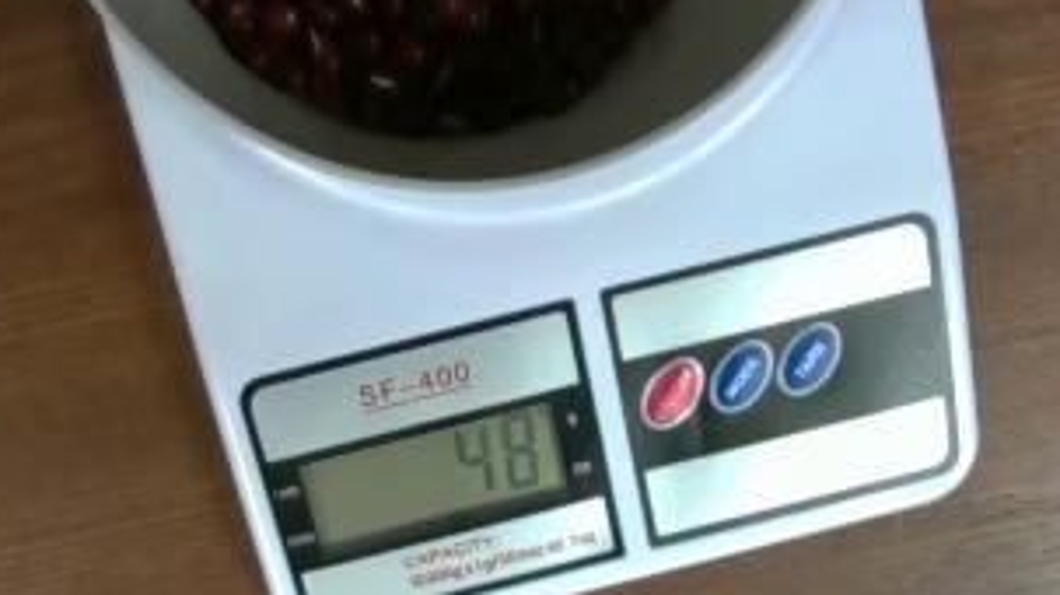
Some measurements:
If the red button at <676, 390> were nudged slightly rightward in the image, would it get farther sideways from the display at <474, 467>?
yes
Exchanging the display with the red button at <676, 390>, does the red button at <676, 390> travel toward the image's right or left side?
left
